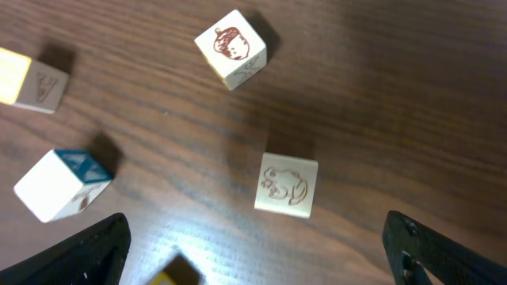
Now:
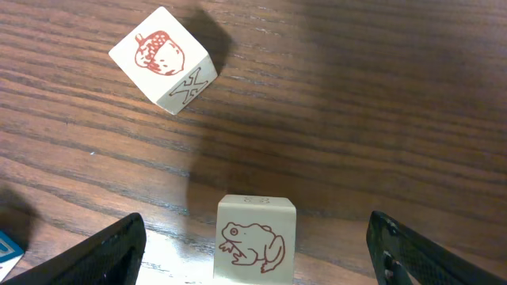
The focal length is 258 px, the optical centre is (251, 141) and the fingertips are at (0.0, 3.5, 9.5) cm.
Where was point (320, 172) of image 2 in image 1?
[337, 146]
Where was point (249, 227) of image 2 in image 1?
[283, 173]
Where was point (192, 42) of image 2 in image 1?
[255, 37]
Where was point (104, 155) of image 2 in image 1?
[174, 116]
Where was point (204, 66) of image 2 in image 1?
[261, 56]
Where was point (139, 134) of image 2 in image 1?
[202, 103]
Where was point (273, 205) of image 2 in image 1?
[302, 160]
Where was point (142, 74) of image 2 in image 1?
[217, 57]
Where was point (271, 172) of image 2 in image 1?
[300, 141]
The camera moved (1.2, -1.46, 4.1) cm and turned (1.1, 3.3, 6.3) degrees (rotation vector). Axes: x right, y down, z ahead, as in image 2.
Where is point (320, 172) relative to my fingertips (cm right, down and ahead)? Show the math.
In image 1: (337, 146)
Lens distortion: small
Without the rotation = (337, 146) rotated by (-1.1, -3.3, -6.3) degrees = (321, 142)
Disparity in y = 142 - 172 = -30 px
Pixels from centre = 142 - 141 = 1 px
Depth = (focal length * move down - pixels from centre * move ahead) / disparity = (258 * (-1.46) - 1 * 4.1) / (-30) = (-376.68 - 4.1) / (-30) = -380.78 / (-30) = 12.7 cm
Right of the camera = (x - centre x) * depth / focal length = (320 - 251) * 12.7 / 258 = 3.4 cm
Down from the camera = (y - centre y) * depth / focal length = (172 - 141) * 12.7 / 258 = 1.5 cm
From the fingertips = (right, down, depth) - fingertips = (3.4, 1.5, 12.7) - (0.0, 3.5, 9.5) = (3.4, -2.0, 3.2) cm
Between the fingers? no
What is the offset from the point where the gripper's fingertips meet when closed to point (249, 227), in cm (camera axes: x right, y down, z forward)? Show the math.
In image 1: (283, 173)
Lens distortion: small
Without the rotation = (283, 173) rotated by (-1.1, -3.3, -6.3) degrees = (272, 175)
Disparity in y = 175 - 227 = -52 px
Pixels from centre = 175 - 141 = 34 px
Depth = (focal length * move down - pixels from centre * move ahead) / disparity = (258 * (-1.46) - 34 * 4.1) / (-52) = (-376.68 - 139.4) / (-52) = -516.08 / (-52) = 9.9 cm
Right of the camera = (x - centre x) * depth / focal length = (249 - 251) * 9.9 / 258 = -0.1 cm
Down from the camera = (y - centre y) * depth / focal length = (227 - 141) * 9.9 / 258 = 3.3 cm
From the fingertips = (right, down, depth) - fingertips = (-0.1, 3.3, 9.9) - (0.0, 3.5, 9.5) = (-0.1, -0.2, 0.4) cm
Between the fingers? yes
